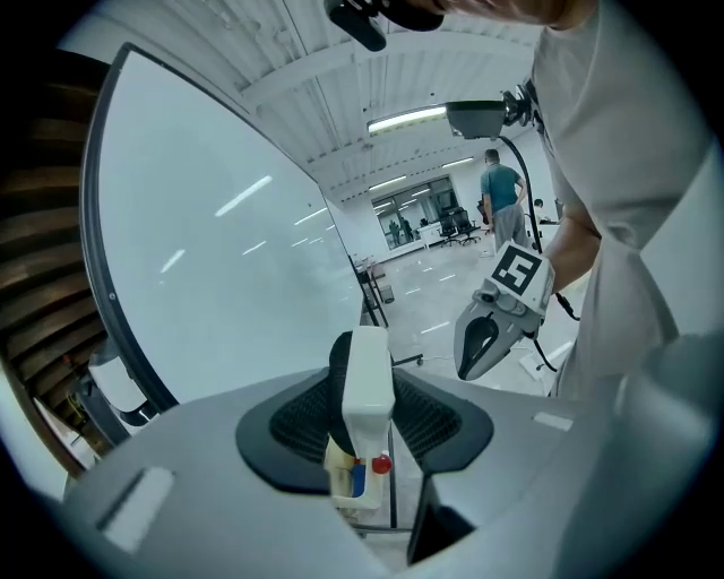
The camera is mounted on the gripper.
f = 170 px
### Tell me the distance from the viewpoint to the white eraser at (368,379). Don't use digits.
eight centimetres

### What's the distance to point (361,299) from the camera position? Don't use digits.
one hundred fourteen centimetres

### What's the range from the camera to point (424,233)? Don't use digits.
four hundred ninety centimetres

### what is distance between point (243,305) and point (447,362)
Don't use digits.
one hundred sixty-three centimetres

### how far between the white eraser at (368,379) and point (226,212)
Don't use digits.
thirty-four centimetres

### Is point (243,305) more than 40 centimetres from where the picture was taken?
no

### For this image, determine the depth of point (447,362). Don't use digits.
one hundred thirty-six centimetres

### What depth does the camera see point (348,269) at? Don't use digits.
one hundred eleven centimetres

